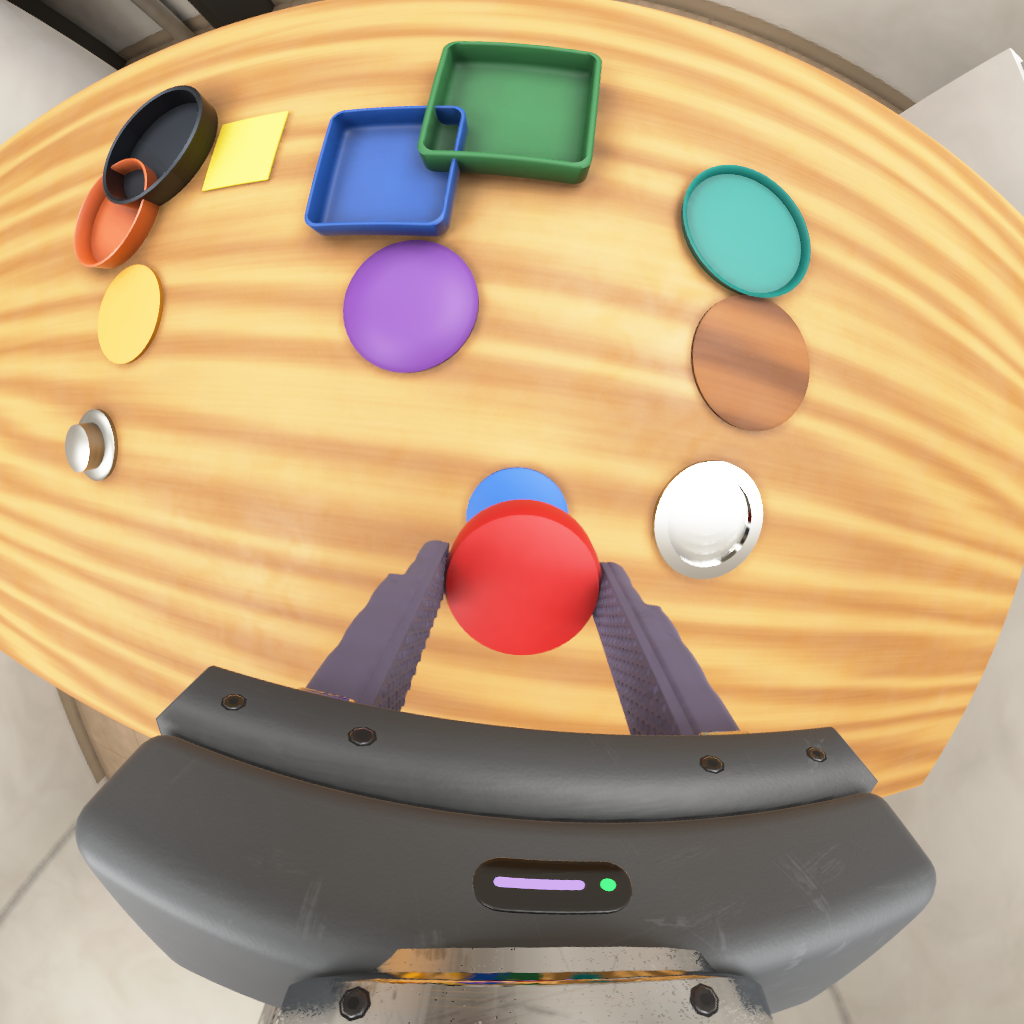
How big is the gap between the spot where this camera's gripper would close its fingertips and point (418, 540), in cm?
13.7

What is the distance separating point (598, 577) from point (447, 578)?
2.47 inches

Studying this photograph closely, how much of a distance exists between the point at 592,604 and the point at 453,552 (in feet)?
0.204

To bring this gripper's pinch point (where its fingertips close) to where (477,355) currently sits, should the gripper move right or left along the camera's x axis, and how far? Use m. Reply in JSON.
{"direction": "left", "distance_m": 0.027}

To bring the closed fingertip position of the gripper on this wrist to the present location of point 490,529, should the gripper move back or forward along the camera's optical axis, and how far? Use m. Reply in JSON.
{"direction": "back", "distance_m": 0.023}

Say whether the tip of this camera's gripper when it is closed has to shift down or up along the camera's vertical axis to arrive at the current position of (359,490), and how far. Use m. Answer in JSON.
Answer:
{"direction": "up", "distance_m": 0.044}

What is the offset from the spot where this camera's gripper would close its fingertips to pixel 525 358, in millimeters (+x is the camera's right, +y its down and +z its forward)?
(5, -131, 87)

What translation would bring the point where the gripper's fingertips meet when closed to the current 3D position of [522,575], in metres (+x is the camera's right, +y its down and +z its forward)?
(0.000, -0.003, -0.020)

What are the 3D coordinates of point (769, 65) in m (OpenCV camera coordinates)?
(0.227, -0.394, 0.221)

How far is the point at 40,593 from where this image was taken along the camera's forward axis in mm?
350

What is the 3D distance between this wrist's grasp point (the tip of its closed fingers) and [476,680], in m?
0.181

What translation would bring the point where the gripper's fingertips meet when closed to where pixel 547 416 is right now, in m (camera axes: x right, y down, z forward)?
(0.019, -0.093, 0.096)

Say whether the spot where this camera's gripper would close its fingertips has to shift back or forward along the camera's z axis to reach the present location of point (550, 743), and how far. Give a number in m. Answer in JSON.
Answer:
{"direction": "back", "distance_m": 0.136}

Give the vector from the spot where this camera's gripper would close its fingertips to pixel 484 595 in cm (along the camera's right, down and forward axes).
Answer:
(-1.6, 0.5, -1.8)

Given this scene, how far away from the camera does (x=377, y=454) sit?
30.9 centimetres

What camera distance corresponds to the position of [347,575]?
0.331 m

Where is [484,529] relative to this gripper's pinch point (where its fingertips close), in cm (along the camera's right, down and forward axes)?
(-1.5, -2.2, -2.3)

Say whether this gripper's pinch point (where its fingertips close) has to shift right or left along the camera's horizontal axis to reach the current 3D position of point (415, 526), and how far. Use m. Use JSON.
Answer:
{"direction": "left", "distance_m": 0.073}

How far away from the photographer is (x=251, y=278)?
278mm

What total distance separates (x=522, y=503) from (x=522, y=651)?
0.065 metres
